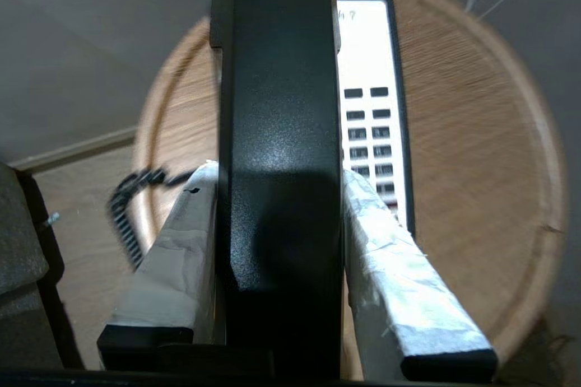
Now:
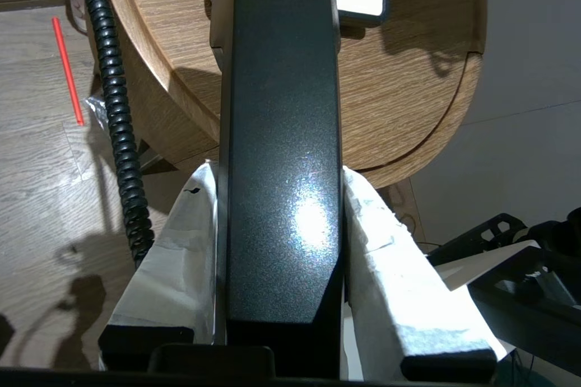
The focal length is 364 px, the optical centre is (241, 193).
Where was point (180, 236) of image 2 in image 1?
on the gripper
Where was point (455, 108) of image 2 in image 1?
[522, 293]
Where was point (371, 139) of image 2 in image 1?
hidden
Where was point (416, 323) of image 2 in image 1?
on the gripper
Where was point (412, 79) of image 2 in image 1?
[462, 267]
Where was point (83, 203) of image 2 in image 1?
hidden
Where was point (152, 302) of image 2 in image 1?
on the gripper
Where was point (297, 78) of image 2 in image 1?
moved
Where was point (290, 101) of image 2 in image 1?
moved
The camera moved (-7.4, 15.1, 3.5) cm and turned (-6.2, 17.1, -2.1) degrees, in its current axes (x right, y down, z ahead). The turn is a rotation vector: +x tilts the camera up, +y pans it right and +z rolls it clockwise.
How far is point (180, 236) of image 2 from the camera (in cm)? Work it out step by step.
In image 1: it moves with the camera, so can't triangulate
Estimated depth ≈ 8.7 cm
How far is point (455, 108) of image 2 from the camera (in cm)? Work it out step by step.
In image 1: (522, 293)
Lens distortion: small
Corrected for the turn = (522, 293) rotated by (6.2, -17.1, 2.1) degrees = (371, 246)
Shift in y = 246 − 108 = 138 px
Pixels from centre = 246 − 193 = 53 px
Depth = (focal length × move down − pixels from centre × move ahead) / shift = (364 × 15.1 − 53 × 3.5) / 138 = (5496.4 − 185.5) / 138 = 5310.9 / 138 = 38.5 cm
